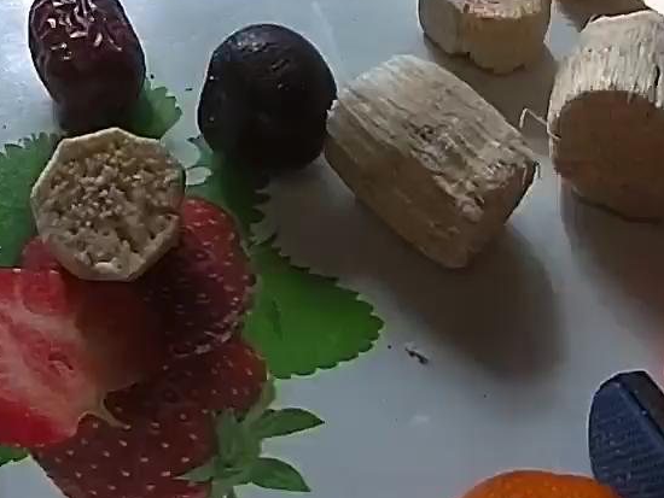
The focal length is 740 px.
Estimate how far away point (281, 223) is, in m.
0.133
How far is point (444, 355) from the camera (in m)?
0.118
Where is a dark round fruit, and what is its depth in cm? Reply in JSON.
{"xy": [271, 85], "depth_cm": 12.4}
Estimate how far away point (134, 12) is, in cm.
16.6
